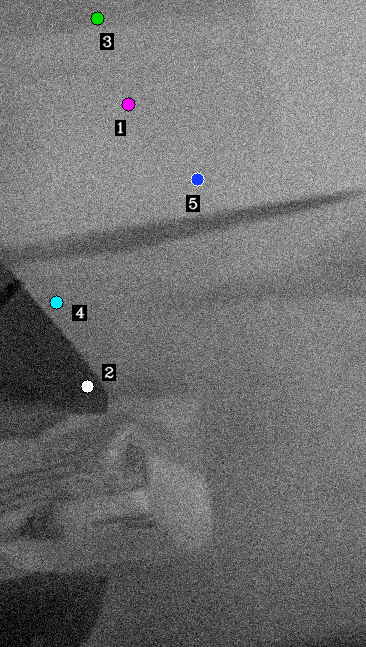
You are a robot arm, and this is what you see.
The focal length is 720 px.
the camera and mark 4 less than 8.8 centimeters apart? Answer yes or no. no
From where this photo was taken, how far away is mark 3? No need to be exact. 13 centimeters
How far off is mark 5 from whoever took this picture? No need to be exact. 13 centimeters
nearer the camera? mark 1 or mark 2 mark 2
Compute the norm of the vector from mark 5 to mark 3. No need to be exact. 3 centimeters
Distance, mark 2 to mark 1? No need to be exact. 5 centimeters
